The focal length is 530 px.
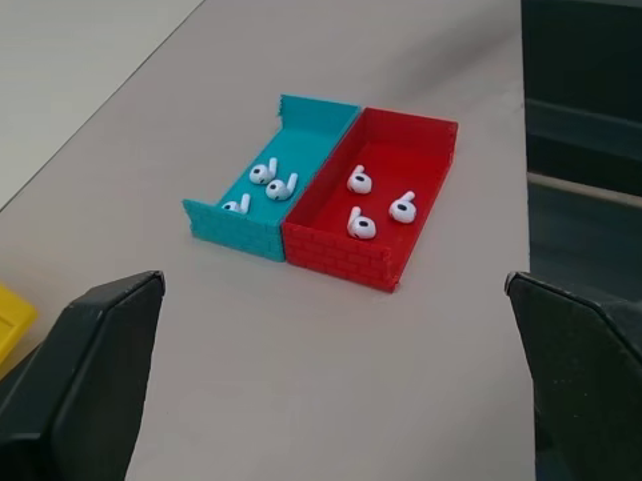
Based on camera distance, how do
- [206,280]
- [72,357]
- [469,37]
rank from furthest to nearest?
[469,37] > [206,280] > [72,357]

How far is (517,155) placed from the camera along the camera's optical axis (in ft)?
1.34

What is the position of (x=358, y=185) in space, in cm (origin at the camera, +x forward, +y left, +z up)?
(37.3, -2.6, 3.8)

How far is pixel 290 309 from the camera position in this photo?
309 mm

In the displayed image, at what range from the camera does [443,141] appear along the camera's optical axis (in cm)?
40.1

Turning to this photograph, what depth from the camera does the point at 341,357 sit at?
0.933ft

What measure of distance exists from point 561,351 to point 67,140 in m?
0.47

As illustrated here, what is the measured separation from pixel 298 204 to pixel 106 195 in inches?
6.36

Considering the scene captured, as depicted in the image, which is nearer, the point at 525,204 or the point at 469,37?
the point at 525,204

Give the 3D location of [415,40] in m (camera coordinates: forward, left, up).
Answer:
(0.562, -0.098, 0.208)

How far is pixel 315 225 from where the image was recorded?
0.36 metres

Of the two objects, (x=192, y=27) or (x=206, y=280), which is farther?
(x=192, y=27)

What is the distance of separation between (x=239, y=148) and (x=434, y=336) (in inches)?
9.02

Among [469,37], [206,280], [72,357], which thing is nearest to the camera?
[72,357]

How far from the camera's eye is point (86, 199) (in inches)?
15.53

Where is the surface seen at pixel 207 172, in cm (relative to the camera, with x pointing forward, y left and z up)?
(41.0, 8.9, 5.3)

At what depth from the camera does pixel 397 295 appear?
1.032 feet

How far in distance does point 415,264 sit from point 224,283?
119 millimetres

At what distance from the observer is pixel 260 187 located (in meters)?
0.39

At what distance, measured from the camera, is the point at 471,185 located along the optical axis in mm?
385

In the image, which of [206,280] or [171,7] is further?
[171,7]

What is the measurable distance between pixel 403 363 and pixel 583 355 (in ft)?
0.68

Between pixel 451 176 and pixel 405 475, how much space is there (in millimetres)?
226
